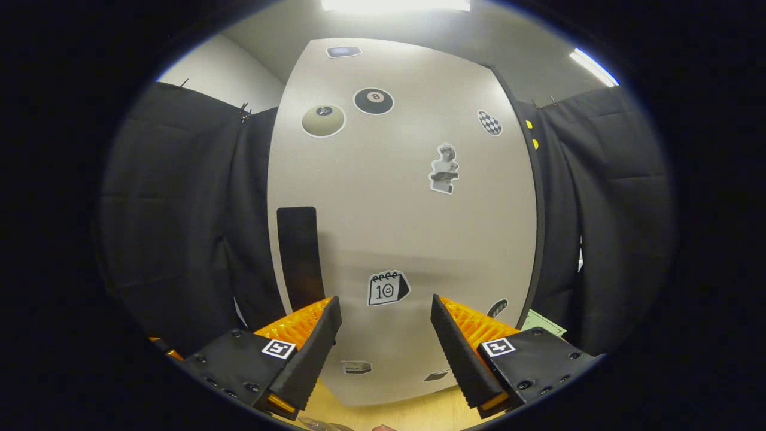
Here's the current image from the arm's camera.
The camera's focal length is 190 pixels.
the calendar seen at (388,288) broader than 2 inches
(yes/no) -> No
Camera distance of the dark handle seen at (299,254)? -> 5.8 inches
